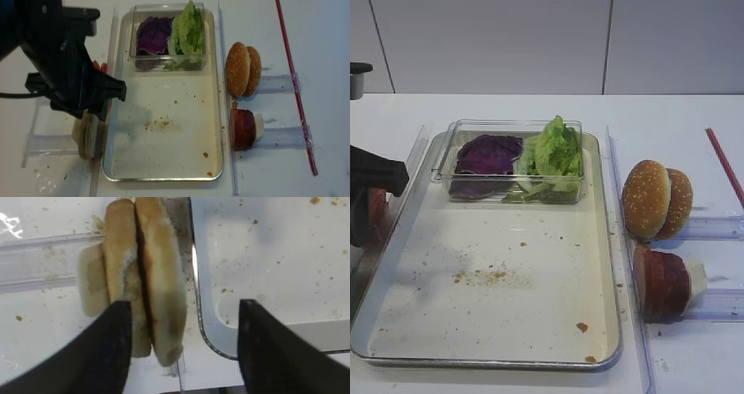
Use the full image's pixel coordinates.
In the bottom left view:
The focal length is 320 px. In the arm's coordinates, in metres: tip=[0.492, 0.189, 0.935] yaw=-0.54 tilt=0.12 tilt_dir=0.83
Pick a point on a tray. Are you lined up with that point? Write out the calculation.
Tray: pixel (288, 237)
Going straight down, the gripper lands at: (184, 307)
Offset right in the picture ≈ 0.074 m
Offset up in the picture ≈ 0.009 m
Picture right, in the arm's axes = (cos(yaw), sin(yaw)) = (cos(-0.54), sin(-0.54)) = (0.858, -0.514)
Picture up, in the arm's axes = (-sin(yaw), cos(yaw)) = (0.514, 0.858)
Move = offset right × picture right + offset up × picture up = 0.074 × (0.858, -0.514) + 0.009 × (0.514, 0.858) = (0.068, -0.030) m
Target = tip + move = (0.492, 0.189) + (0.068, -0.030) = (0.560, 0.159) m
Length of the move = √(0.068² + (-0.030)²) = 0.074 m
Lined up (within 0.02 m)? 0.074 ≥ 0.02, so no
